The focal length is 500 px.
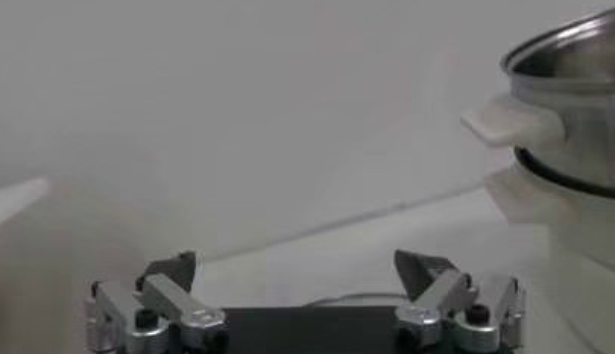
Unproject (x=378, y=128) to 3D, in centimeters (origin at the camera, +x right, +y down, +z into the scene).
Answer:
(9.7, -6.8, 70.1)

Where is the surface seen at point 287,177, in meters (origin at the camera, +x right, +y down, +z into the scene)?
(-0.030, -0.001, 0.724)

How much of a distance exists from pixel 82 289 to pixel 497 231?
0.620 metres

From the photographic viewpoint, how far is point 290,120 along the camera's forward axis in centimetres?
69.7

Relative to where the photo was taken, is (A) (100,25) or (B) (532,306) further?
(A) (100,25)

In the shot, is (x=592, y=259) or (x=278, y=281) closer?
(x=592, y=259)

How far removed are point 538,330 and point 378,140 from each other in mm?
334

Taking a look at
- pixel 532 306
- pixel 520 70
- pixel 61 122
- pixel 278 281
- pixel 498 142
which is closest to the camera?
pixel 498 142

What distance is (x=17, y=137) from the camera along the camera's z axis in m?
0.707

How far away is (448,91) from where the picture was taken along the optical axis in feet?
2.247

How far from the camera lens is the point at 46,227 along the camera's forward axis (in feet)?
2.466

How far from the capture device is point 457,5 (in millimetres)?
647

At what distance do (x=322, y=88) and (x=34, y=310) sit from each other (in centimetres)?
58.9

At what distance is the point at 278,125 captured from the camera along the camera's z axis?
0.699 meters

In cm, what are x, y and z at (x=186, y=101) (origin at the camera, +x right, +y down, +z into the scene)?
(-17.2, -10.7, 68.8)

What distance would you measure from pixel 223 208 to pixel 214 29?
0.259 m

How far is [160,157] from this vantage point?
2.346 ft

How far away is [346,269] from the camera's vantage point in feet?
2.027

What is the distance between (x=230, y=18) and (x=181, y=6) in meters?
0.068

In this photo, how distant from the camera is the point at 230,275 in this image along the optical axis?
2.248ft

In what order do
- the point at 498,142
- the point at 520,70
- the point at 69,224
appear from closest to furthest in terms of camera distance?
the point at 498,142 → the point at 520,70 → the point at 69,224

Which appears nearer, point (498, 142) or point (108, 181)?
point (498, 142)

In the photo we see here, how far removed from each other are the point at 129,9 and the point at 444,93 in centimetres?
44.2
